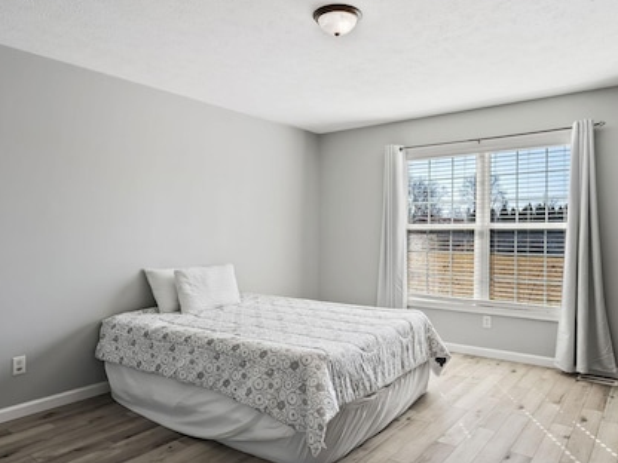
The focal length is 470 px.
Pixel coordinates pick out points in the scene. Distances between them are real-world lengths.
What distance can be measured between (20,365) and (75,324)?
16.7 inches

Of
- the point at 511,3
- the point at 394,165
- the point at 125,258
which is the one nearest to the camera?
the point at 511,3

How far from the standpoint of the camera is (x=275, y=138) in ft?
16.9

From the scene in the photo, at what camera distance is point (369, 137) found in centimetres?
529

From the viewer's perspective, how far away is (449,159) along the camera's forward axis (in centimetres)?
477

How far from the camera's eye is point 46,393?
3.33 m

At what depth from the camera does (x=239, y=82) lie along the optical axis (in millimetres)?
3814

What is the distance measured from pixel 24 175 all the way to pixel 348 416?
2.62 m

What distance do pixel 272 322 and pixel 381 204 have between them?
2.36 m

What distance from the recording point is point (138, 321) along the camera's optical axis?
339 cm

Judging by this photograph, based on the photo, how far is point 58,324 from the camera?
3.40 metres

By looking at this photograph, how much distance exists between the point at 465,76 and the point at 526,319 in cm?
226

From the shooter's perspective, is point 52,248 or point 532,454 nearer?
point 532,454

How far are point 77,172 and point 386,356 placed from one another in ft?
8.39

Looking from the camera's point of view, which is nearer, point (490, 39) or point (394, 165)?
point (490, 39)

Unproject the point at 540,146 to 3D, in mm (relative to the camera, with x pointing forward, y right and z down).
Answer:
(4181, 2105, -775)

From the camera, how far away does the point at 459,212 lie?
4.70 m

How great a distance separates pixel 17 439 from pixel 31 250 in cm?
120

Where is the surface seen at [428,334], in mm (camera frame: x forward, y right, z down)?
(3408, 892, 766)

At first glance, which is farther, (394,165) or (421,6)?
(394,165)

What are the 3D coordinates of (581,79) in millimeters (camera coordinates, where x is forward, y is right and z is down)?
(3641, 2161, -1203)

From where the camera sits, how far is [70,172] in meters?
3.48

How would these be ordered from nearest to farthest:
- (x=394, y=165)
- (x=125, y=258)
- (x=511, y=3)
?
(x=511, y=3) < (x=125, y=258) < (x=394, y=165)
